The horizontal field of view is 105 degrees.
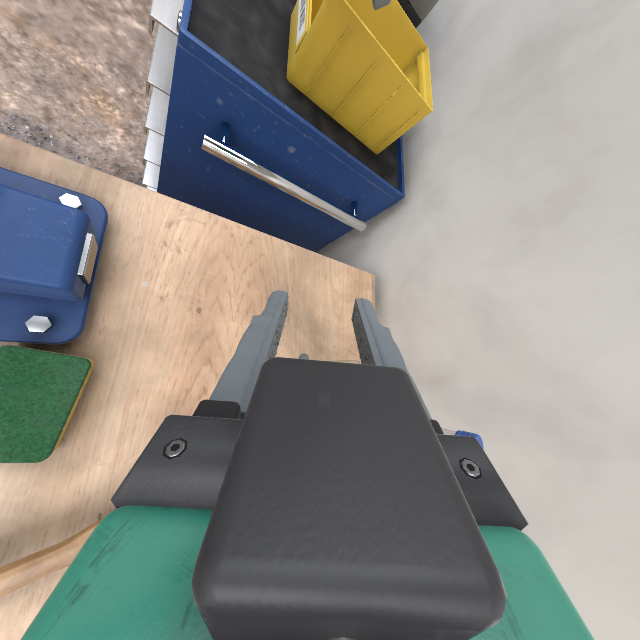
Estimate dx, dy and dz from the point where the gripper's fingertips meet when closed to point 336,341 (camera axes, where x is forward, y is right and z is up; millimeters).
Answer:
(321, 33, -54)

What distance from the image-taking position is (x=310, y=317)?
458 mm

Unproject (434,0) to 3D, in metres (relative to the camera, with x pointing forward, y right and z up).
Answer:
(0.432, 0.205, 0.573)

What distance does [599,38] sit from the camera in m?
0.333

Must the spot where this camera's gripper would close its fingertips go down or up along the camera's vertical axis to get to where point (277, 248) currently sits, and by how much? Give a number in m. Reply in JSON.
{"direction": "up", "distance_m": 0.119}

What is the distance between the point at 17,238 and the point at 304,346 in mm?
348

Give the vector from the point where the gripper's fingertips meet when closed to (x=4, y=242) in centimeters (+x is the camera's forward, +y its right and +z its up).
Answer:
(2.4, -25.3, 5.2)

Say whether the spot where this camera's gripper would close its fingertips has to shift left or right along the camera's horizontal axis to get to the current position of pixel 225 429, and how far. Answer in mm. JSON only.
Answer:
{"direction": "left", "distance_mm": 23}

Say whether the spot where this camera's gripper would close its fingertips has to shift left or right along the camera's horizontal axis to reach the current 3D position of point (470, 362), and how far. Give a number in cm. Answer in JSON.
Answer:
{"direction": "right", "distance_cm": 25.2}

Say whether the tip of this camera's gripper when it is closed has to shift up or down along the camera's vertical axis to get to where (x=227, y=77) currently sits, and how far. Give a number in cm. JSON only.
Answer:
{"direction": "up", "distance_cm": 32.6}

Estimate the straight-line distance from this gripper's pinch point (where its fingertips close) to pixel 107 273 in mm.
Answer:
282

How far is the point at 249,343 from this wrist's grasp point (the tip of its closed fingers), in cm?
7.3

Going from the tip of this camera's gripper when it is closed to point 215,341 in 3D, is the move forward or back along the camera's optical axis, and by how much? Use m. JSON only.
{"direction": "forward", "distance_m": 0.181}

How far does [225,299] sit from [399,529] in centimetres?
37.6

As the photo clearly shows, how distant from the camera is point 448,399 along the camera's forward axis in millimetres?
423

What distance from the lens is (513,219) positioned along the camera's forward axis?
38.4 centimetres

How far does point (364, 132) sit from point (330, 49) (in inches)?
5.72

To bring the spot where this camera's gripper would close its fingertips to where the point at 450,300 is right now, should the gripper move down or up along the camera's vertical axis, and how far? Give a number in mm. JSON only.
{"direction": "up", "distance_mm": 26}

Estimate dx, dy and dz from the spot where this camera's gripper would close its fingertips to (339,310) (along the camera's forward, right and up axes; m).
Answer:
(0.338, 0.041, 0.010)

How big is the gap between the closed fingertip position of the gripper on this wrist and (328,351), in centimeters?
31.4
